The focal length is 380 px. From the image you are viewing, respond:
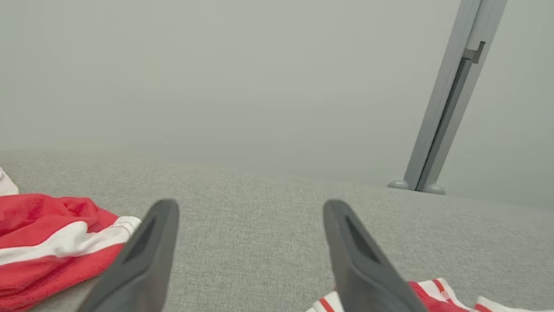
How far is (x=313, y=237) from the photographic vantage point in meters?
0.313

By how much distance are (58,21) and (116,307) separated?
28.66 inches

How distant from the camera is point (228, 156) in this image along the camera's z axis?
73.4 cm

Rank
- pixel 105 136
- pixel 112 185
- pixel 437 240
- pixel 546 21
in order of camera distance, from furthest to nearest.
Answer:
1. pixel 105 136
2. pixel 546 21
3. pixel 112 185
4. pixel 437 240

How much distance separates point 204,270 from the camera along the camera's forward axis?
259mm

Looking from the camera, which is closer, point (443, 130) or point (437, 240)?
point (437, 240)

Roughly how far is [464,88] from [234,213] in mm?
511

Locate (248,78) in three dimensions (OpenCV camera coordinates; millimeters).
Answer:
(-51, -133, 673)

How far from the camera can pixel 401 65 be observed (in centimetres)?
65.0

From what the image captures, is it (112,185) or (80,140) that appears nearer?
(112,185)

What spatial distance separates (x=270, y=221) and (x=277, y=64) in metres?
0.393

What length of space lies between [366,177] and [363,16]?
28.5cm

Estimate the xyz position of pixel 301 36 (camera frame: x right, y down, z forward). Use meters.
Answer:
(0.038, -0.194, 0.641)

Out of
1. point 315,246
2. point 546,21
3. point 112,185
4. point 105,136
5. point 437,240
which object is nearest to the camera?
point 315,246

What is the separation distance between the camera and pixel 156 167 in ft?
1.373

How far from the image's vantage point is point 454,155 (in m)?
0.711

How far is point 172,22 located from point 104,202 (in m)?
0.411

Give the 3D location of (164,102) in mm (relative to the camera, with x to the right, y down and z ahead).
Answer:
(-207, -96, 700)

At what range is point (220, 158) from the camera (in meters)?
0.736

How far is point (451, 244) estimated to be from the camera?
0.329 meters

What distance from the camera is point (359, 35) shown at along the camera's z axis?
0.635 meters

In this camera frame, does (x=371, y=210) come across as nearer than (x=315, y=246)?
No

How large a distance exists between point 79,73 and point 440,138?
0.666 meters
